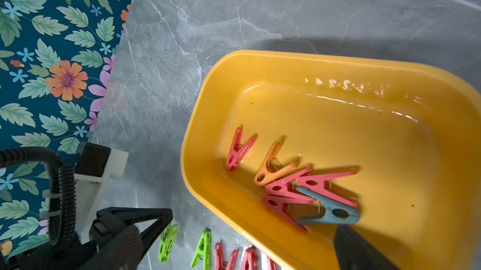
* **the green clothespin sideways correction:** Left: 8.9 centimeters
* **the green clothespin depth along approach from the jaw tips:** 11.6 centimeters
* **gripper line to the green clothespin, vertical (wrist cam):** Down: 17.4 centimeters
